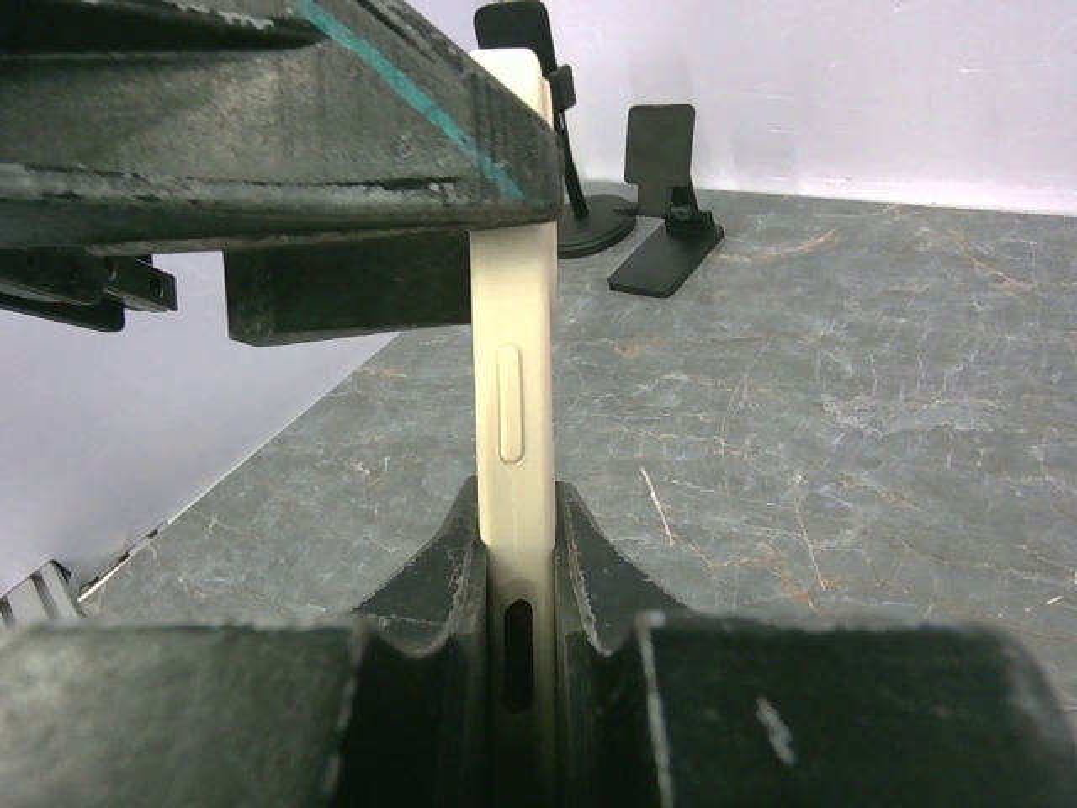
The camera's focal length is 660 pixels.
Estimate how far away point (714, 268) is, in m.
0.609
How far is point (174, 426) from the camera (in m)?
0.633
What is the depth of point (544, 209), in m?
0.090
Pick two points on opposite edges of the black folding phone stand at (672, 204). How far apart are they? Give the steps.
Actual span ≈ 16.3 cm
Edges: (661, 297), (684, 105)
Apparent span = sqrt((684 - 661)^2 + (297 - 105)^2) = 193 px
